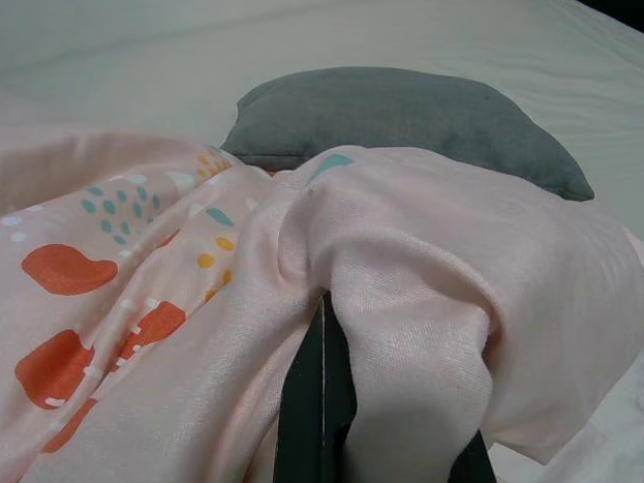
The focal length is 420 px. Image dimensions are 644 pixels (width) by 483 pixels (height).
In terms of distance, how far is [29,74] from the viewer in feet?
3.025

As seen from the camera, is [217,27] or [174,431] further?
[217,27]

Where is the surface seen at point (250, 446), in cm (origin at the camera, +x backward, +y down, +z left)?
(-8.6, 4.2, 1.5)

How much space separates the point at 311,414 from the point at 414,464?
0.018 meters

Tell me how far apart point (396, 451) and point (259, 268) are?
0.182 feet

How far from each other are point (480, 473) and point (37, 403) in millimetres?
115

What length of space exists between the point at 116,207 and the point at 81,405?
95mm

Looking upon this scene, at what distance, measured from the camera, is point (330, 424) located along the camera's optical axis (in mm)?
67

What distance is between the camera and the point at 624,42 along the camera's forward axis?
0.882 metres

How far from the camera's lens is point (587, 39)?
2.866 feet

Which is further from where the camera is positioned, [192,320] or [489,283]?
[192,320]

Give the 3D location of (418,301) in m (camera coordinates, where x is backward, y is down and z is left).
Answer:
(-0.078, 0.011, -0.018)

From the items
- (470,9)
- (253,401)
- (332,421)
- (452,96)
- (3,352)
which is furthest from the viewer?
(470,9)

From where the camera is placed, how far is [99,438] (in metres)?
0.087

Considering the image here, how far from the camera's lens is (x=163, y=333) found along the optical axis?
5.22 inches

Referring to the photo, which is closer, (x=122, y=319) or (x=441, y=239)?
(x=441, y=239)

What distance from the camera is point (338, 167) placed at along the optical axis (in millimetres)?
114

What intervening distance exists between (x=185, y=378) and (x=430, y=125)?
388 millimetres

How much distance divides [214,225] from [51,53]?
998mm

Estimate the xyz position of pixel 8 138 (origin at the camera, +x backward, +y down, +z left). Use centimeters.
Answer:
(-17.8, -4.4, 13.3)

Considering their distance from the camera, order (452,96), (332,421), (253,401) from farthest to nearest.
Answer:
(452,96)
(253,401)
(332,421)

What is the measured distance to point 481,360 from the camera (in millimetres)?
68

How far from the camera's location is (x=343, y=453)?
68mm
